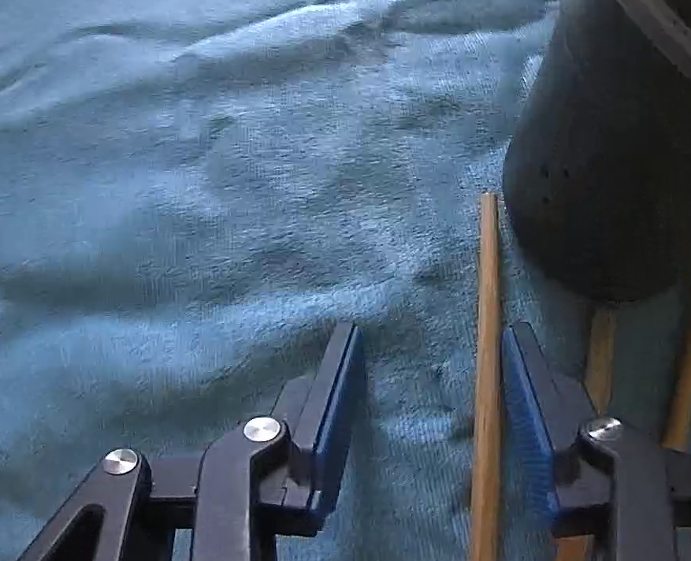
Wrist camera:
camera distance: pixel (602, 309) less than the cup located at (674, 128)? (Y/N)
N.
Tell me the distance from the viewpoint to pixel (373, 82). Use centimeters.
It's about 16.8 centimeters away.
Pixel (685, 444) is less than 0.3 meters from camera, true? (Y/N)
Y.
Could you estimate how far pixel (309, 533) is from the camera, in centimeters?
The camera is 7.6 centimeters from pixel (309, 533).
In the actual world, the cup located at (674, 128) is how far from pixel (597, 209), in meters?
Estimated: 0.035 meters.
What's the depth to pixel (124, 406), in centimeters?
13.5 centimeters.
